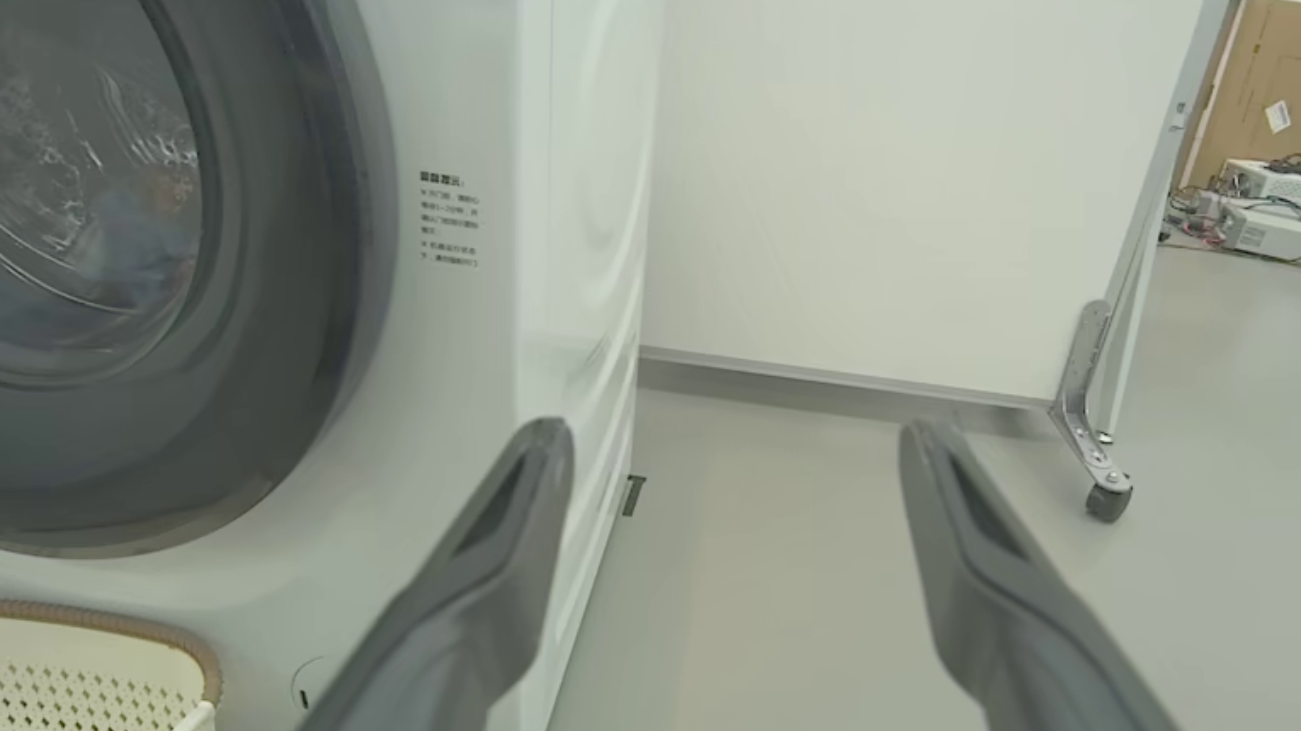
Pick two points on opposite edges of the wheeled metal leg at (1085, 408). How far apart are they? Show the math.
Physical size ≈ 25.8 cm
Edge pixels: (1076, 329), (1099, 520)
Size in the image = √((1099 − 1076)² + (520 − 329)²) = 192 px
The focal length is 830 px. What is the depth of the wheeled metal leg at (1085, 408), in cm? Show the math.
Depth = focal length × physical size / size in the image = 830 × 25.8 / 192 = 111.5 cm
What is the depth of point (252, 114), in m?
0.357
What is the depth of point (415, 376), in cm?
43.6
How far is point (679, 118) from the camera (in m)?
0.995
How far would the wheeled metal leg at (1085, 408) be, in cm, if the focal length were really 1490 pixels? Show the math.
Depth = focal length × physical size / size in the image = 1490 × 25.8 / 192 = 200.2 cm
